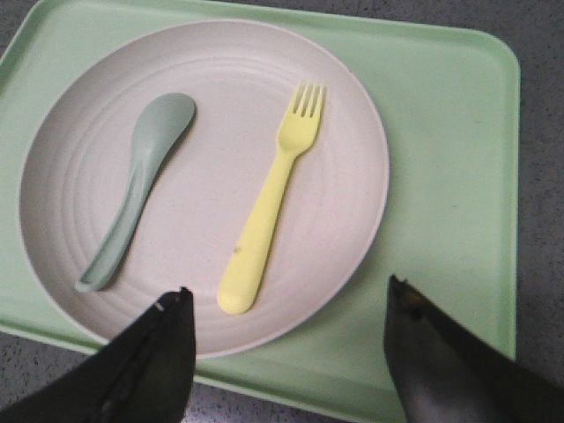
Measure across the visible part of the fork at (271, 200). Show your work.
Actual span ≈ 16.0 cm
Edge pixels: (229, 313), (315, 85)
Apparent span = sqrt((315 - 229)^2 + (313 - 85)^2) = 244 px
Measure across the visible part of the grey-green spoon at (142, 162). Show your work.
Actual span ≈ 14.2 cm
Edge pixels: (78, 290), (178, 94)
Apparent span = sqrt((178 - 78)^2 + (290 - 94)^2) = 220 px
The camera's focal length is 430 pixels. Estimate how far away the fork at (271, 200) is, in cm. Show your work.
Depth = focal length * actual span / apparent span = 430 * 16.0 / 244 = 28.2 cm
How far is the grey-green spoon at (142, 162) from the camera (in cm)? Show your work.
Depth = focal length * actual span / apparent span = 430 * 14.2 / 220 = 27.8 cm
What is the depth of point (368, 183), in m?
0.258
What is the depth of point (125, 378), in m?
0.074
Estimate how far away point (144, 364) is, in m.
0.081
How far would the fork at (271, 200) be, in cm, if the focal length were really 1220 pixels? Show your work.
Depth = focal length * actual span / apparent span = 1220 * 16.0 / 244 = 80.0 cm
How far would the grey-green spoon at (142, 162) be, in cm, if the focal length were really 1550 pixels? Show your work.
Depth = focal length * actual span / apparent span = 1550 * 14.2 / 220 = 100.0 cm
